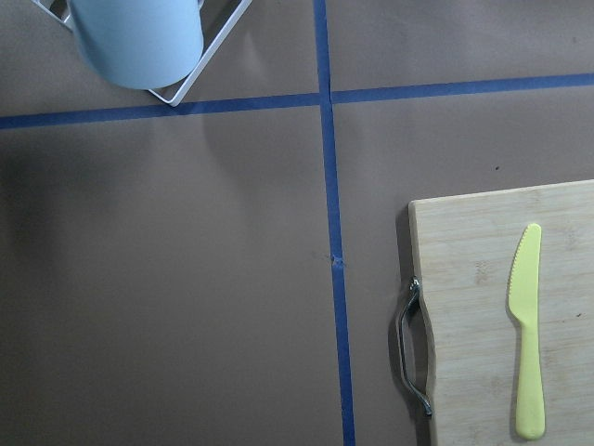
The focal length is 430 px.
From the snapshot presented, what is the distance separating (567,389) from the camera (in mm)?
350

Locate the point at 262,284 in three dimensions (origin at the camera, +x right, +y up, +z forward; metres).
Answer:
(-0.029, -0.049, 0.358)

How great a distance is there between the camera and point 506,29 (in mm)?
349

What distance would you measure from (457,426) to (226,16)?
1.244 feet

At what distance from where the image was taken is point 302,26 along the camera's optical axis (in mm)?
349

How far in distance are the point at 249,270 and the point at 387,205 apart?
12.6cm

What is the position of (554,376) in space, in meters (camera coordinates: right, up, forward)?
(0.209, -0.123, 0.349)

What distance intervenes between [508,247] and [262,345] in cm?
21.4

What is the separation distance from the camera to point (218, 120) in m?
0.352

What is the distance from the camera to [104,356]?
14.11 inches

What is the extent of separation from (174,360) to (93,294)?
86 mm

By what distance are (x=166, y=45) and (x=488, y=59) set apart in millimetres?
256

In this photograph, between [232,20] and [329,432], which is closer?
[232,20]

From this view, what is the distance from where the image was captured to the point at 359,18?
0.348 m

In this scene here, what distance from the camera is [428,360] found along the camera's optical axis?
1.186 ft

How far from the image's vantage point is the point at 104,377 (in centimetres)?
35.9

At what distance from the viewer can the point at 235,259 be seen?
357mm

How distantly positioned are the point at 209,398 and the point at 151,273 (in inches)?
4.52

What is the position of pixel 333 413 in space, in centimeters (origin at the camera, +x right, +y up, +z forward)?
(3.1, -15.9, 36.4)
